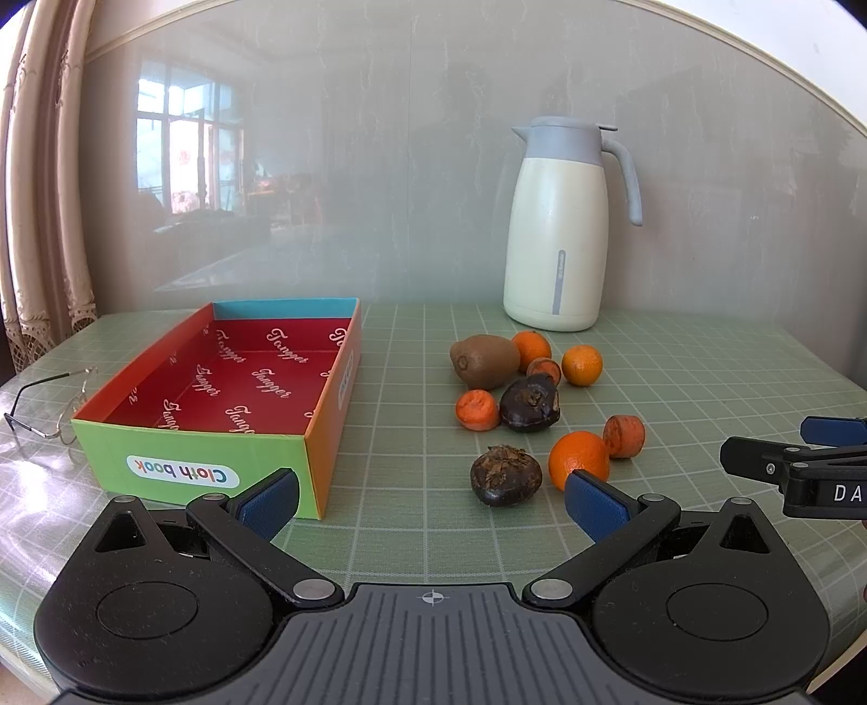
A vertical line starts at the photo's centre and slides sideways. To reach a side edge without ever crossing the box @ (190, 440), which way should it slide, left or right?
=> Right
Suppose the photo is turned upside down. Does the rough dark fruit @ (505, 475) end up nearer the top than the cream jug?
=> Yes
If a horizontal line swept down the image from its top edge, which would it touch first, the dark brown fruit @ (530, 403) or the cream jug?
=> The cream jug
